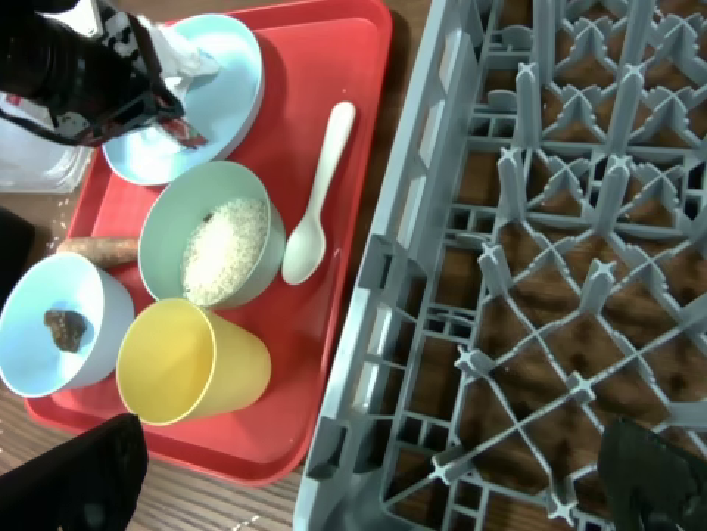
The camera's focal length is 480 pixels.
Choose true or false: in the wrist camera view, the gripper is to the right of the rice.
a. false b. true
b

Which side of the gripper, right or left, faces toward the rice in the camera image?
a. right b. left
b

